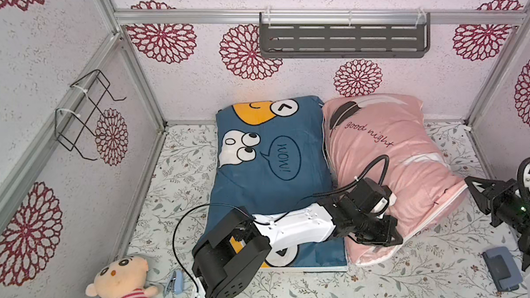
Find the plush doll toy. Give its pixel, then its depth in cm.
(121, 282), 78.0 cm
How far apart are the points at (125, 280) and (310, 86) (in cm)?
80.5
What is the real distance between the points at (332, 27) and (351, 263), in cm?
67.8
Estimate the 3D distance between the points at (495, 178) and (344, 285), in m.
0.677
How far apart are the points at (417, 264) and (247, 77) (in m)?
0.798
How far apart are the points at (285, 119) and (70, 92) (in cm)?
60.6
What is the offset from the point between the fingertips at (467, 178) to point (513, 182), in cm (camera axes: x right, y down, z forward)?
3.7, 0.0, -10.3
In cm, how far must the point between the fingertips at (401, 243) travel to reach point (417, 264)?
12.5
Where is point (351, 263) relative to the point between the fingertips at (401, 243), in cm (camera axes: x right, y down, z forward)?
-11.6, 7.1, 6.1
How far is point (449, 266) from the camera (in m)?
0.891
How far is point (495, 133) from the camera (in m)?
1.181
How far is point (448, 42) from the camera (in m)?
1.037
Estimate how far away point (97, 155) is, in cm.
91.2
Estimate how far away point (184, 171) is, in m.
1.100
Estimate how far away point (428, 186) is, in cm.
79.8
